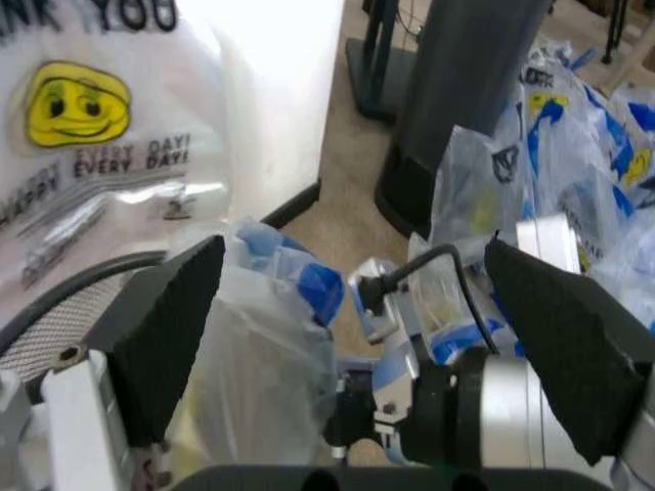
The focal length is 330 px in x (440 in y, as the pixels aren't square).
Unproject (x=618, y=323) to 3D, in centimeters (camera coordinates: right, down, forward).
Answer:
(7.0, 1.4, 7.9)

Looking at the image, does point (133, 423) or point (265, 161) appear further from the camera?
point (265, 161)

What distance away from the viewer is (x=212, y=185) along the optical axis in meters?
0.481

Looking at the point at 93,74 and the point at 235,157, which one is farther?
the point at 235,157

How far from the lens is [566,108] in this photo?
0.613 m

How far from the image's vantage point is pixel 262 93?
1.961ft

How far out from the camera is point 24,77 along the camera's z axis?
318 mm

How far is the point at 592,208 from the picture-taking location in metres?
0.579

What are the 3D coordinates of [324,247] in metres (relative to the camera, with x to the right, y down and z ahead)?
(-0.003, -0.003, 0.841)

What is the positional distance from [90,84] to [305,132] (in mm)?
454

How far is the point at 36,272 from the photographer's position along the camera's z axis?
38.4 cm

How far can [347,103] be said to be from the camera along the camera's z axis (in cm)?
126.4

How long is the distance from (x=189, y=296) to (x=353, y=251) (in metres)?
0.763

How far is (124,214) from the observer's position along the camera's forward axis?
0.450 meters

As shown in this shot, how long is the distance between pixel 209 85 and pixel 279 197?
0.394 m

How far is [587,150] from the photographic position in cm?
58.8

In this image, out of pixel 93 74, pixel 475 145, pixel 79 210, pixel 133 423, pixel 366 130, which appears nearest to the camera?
pixel 133 423

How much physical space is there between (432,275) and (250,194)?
16.42 inches

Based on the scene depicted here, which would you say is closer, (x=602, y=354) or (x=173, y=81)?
(x=602, y=354)

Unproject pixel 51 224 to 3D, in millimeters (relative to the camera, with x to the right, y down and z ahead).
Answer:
(-323, -21, 386)

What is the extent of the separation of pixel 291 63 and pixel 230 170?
0.762 feet

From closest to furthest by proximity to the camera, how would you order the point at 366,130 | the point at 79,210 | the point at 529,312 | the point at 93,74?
the point at 529,312 → the point at 93,74 → the point at 79,210 → the point at 366,130

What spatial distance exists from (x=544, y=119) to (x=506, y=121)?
0.078 m
